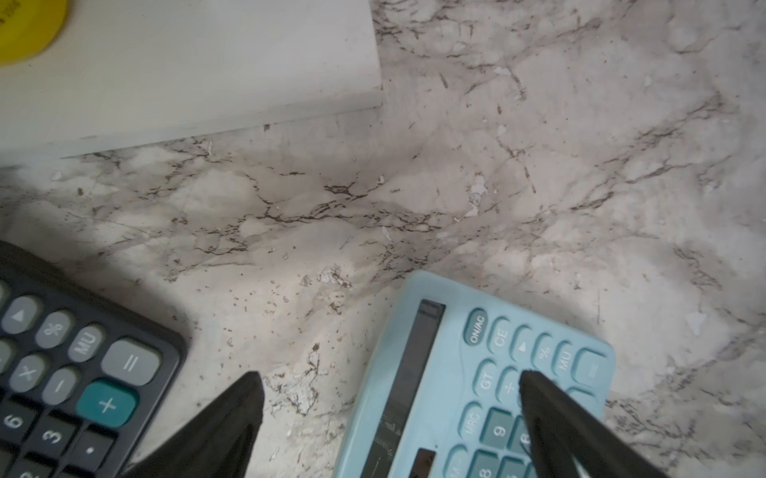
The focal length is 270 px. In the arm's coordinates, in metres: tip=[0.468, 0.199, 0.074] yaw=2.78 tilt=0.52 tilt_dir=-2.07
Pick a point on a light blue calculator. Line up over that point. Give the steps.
Light blue calculator: at (437, 422)
Spot straight below the gripper: (378, 335)
Gap right in the picture ≈ 0.028 m
Gap up in the picture ≈ -0.031 m
Picture right, in the arm's axes = (cos(yaw), sin(yaw)) = (cos(2.78), sin(2.78)) = (-0.935, 0.354)
Picture up, in the arm's axes = (-sin(yaw), cos(yaw)) = (-0.354, -0.935)
Move = gap right · picture right + gap up · picture up = 0.028 · (-0.935, 0.354) + (-0.031) · (-0.354, -0.935) = (-0.015, 0.039) m
New position = tip + move = (0.468, 0.199) + (-0.015, 0.039) = (0.453, 0.238) m
Distance to move = √((-0.015)² + 0.039²) = 0.042 m
Already lined up (within 0.02 m)? 0.042 ≥ 0.02, so no
